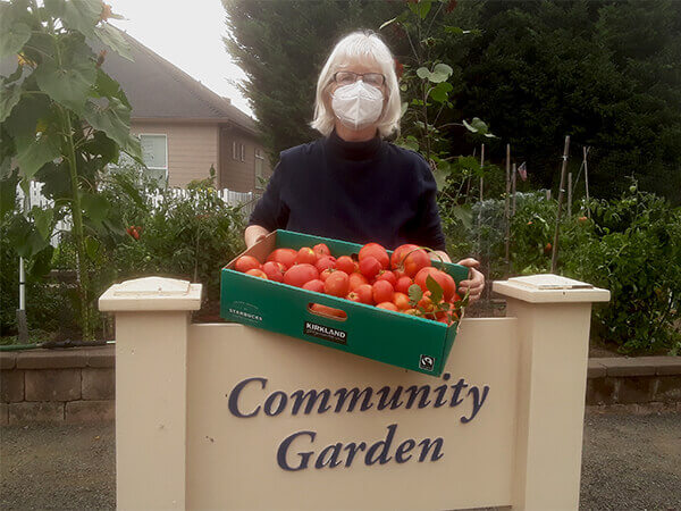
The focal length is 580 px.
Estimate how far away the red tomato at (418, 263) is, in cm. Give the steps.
Edges: (404, 272), (428, 254)
Real size ≈ 8.2 cm
Apparent size = √((428 − 404)² + (272 − 254)²) = 30 px
Distance = focal length × real size ÷ apparent size = 580 × 8.2 ÷ 30 = 158.5 cm
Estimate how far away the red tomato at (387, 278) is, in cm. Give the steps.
Edges: (377, 276), (396, 280)
Real size ≈ 5.3 cm
Apparent size = √((396 − 377)² + (280 − 276)²) = 19 px
Distance = focal length × real size ÷ apparent size = 580 × 5.3 ÷ 19 = 161.8 cm
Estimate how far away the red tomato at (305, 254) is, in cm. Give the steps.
Edges: (296, 257), (317, 257)
Real size ≈ 5.9 cm
Apparent size = 317 − 296 = 21 px
Distance = focal length × real size ÷ apparent size = 580 × 5.9 ÷ 21 = 163.0 cm
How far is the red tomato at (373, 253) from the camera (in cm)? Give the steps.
Edges: (358, 252), (389, 262)
Real size ≈ 9.2 cm
Apparent size = √((389 − 358)² + (262 − 252)²) = 33 px
Distance = focal length × real size ÷ apparent size = 580 × 9.2 ÷ 33 = 161.7 cm
